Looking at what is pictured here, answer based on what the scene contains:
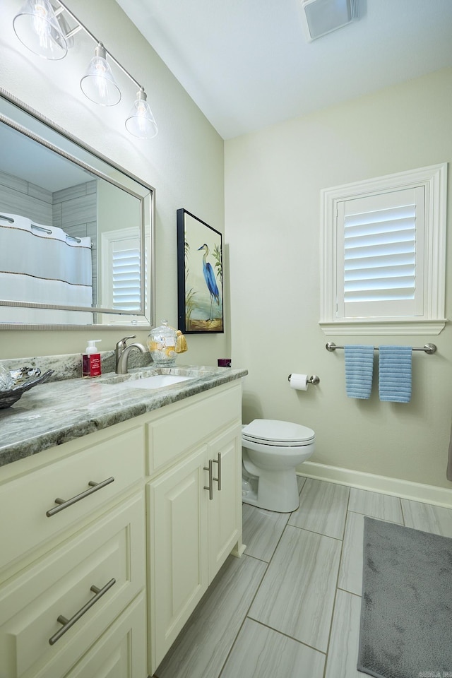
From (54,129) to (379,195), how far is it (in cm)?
185

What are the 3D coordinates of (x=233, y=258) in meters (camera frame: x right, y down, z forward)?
(0.06, -0.66, 2.47)

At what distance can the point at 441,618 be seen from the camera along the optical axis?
44.6 inches

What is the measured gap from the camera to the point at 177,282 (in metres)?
1.88

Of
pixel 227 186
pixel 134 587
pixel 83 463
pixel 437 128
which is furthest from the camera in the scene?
pixel 227 186

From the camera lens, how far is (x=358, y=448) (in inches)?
82.0

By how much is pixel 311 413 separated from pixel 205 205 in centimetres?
169

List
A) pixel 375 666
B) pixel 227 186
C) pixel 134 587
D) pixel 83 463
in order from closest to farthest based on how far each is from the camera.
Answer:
pixel 83 463
pixel 134 587
pixel 375 666
pixel 227 186

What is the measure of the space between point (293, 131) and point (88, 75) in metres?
1.52

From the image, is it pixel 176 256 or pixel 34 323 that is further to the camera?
pixel 176 256

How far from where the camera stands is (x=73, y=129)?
4.00ft

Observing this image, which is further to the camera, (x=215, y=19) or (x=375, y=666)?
(x=215, y=19)

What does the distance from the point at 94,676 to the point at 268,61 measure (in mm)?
2656

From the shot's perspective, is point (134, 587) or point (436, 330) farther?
point (436, 330)

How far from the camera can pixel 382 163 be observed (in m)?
1.96

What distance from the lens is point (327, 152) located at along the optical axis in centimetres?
212

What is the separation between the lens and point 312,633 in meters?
1.09

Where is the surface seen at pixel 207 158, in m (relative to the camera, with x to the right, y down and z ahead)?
(-0.13, -1.33, 2.23)

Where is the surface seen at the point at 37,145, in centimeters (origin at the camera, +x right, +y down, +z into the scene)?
(-68, -70, 109)

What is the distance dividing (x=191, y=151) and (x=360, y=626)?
258 cm

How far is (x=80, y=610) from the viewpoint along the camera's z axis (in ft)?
2.06

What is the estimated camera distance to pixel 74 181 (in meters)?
1.22

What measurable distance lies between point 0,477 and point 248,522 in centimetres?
154
